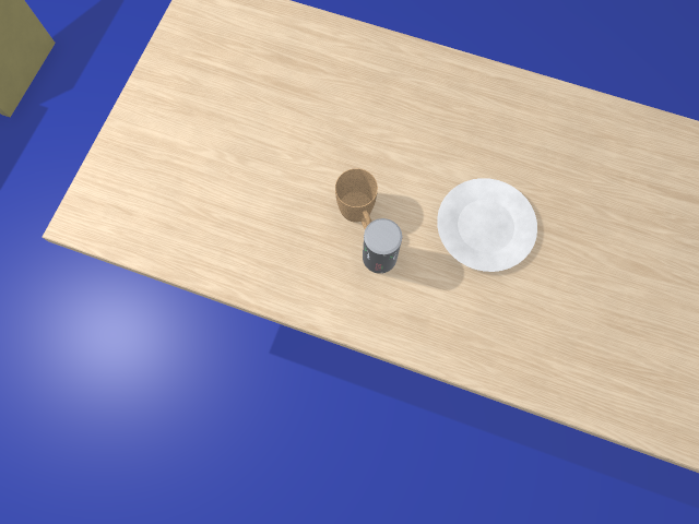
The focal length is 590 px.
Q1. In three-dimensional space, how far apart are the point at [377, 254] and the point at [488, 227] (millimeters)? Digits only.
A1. 263

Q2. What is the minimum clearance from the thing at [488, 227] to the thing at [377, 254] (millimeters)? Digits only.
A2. 87

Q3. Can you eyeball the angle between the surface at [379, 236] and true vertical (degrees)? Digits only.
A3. 90

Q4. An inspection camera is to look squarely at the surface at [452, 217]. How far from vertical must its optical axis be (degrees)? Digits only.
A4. 17

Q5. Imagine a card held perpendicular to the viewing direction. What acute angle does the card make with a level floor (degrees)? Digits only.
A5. 18

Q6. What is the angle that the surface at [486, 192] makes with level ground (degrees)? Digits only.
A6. 17

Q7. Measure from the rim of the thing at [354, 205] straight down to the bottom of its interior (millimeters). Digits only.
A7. 84

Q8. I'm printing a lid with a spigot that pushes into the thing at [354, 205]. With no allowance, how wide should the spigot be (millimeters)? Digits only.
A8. 75

